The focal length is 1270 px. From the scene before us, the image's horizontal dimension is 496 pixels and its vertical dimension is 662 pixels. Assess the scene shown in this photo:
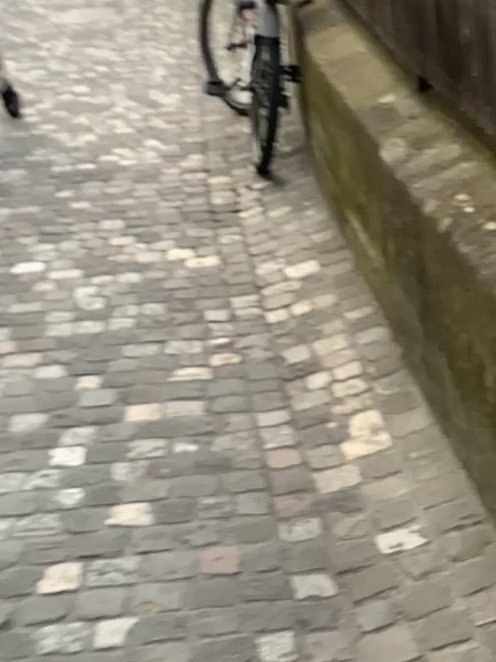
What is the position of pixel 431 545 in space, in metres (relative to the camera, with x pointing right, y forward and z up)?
(0.36, 2.49, -0.42)

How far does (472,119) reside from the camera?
111 inches

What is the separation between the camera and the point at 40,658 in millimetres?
2327

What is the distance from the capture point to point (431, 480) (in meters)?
2.70

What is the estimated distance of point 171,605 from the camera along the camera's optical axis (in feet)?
8.05

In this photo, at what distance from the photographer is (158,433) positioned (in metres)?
3.11

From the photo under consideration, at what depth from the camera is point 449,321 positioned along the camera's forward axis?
244 centimetres

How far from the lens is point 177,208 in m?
4.76

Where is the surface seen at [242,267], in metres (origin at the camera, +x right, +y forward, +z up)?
(-0.02, 4.11, 0.20)

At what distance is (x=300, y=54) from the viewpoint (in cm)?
452

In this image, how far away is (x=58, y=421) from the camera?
3.21 m
